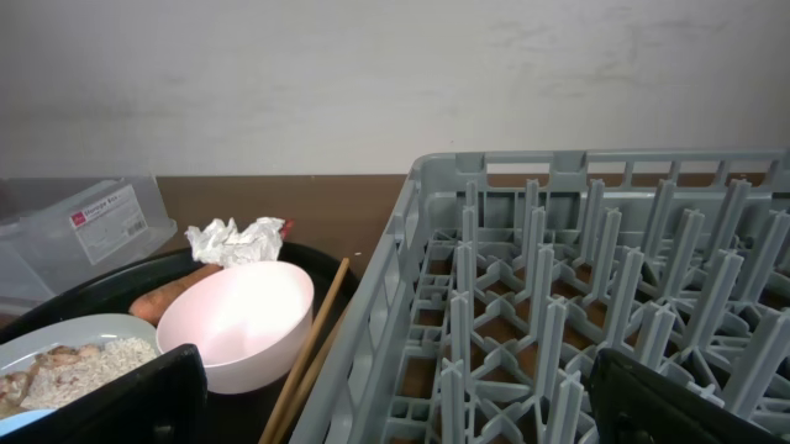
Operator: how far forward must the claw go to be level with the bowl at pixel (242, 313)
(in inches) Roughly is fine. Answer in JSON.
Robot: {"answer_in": 9}
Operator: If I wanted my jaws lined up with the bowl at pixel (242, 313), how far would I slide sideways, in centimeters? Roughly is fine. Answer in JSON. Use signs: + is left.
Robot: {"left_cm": 13}
